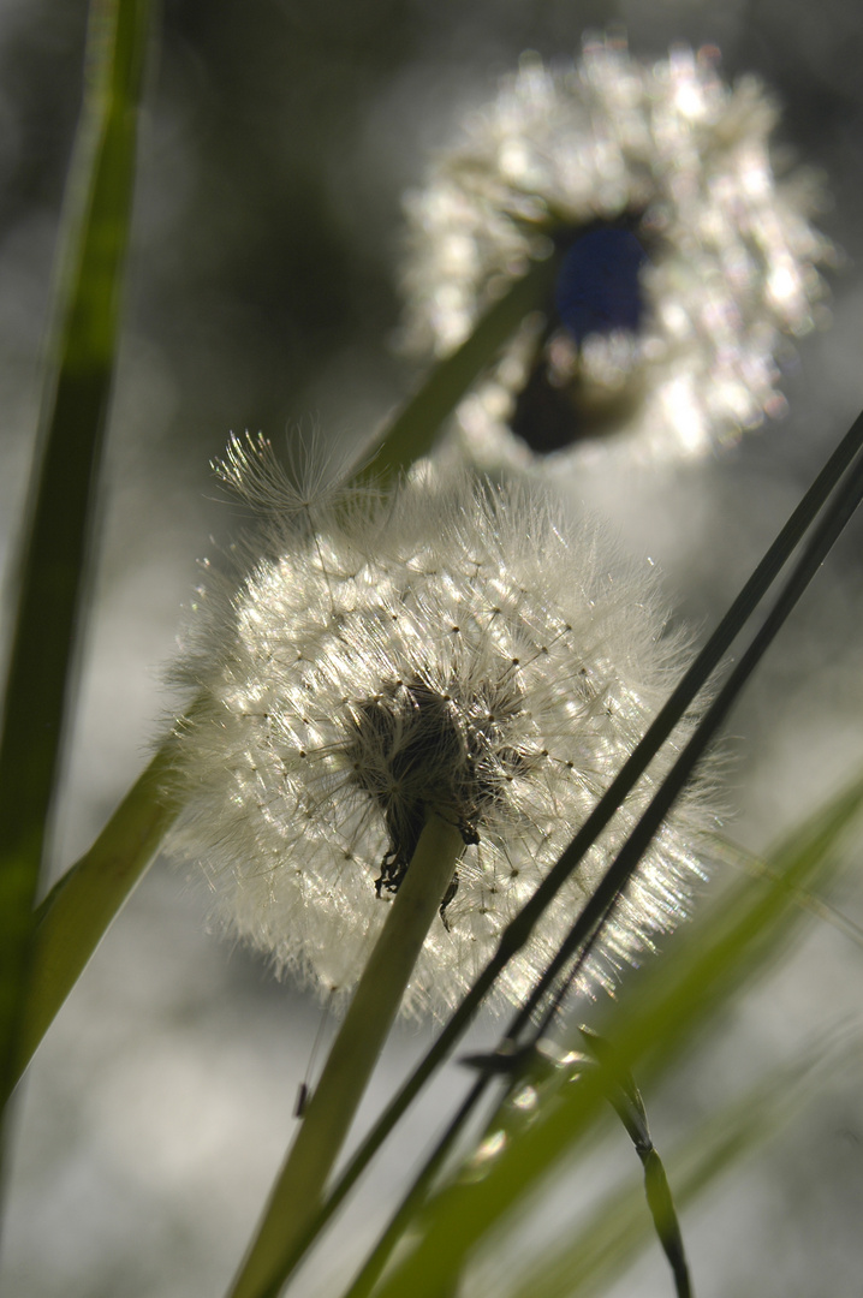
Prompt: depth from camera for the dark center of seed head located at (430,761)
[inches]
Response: I'd say 4.6 in.

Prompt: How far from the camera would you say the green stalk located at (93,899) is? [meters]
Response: I'd estimate 0.104 m.

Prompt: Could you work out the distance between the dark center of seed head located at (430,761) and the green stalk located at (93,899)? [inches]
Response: Straight line: 1.2 in.

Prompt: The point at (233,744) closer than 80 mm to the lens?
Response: Nope

